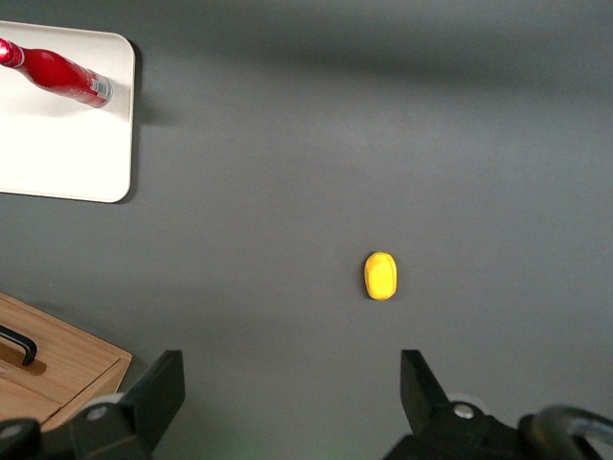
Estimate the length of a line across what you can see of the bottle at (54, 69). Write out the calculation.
True span: about 4.7 cm
Opposite edges: (45, 89), (61, 56)
Span in the image = sqrt((61 - 45)^2 + (89 - 56)^2) = 37 px
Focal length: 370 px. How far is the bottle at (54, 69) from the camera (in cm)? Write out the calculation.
Depth = focal length * true span / span in the image = 370 * 4.7 / 37 = 47.0 cm
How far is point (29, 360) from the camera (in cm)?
51.1
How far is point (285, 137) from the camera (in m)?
0.60
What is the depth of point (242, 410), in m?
0.67
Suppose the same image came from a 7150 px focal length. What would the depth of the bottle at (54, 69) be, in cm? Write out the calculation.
Depth = focal length * true span / span in the image = 7150 * 4.7 / 37 = 908.2 cm
